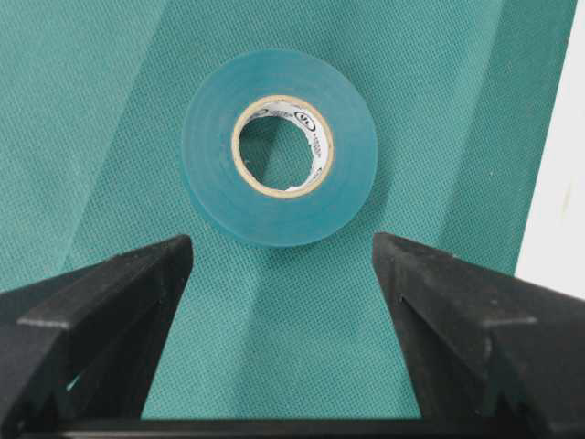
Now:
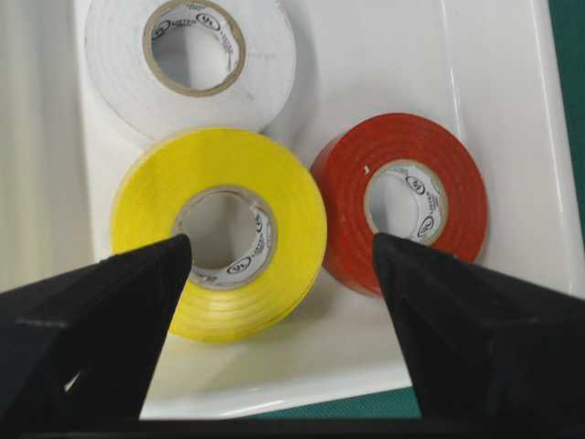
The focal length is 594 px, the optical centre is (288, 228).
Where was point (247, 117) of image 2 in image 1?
out of view
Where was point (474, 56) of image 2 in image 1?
out of view
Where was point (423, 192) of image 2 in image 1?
out of view
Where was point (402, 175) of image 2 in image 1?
out of view
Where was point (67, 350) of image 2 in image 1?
on the gripper
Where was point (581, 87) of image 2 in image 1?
out of view
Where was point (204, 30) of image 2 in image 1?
out of view
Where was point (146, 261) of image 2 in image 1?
on the gripper
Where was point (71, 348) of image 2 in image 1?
on the gripper
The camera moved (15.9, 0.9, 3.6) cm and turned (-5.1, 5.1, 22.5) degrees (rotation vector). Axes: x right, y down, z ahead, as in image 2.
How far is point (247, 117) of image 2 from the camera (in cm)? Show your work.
Match in image 1: out of view, so can't triangulate
Depth by eye ≈ 21.4 cm
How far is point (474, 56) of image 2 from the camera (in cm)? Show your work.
Match in image 1: out of view, so can't triangulate
Depth by eye ≈ 26.0 cm
